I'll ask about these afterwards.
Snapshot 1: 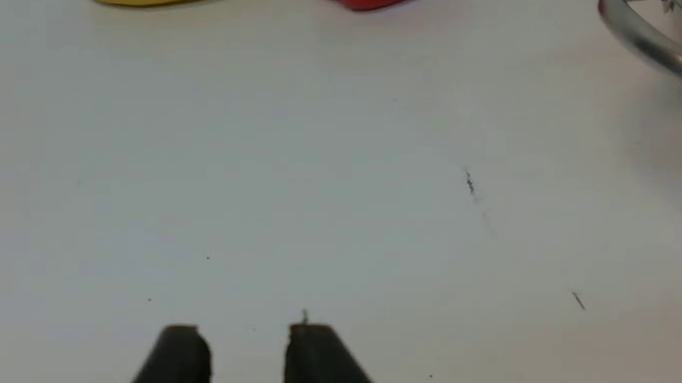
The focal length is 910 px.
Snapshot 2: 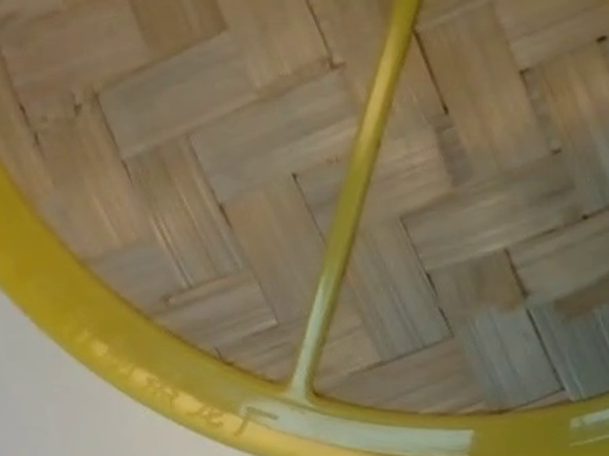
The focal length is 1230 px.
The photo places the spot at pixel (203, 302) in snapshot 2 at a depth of 22.8 centimeters.
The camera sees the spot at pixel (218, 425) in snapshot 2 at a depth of 23.1 centimeters.
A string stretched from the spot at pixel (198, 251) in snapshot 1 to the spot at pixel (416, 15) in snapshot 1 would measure 18.9 centimeters.
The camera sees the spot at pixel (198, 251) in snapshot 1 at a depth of 34.3 centimeters.
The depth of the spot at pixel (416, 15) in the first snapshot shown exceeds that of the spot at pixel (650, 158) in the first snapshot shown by 9.5 centimeters.
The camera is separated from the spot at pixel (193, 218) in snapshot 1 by 35.9 centimeters.
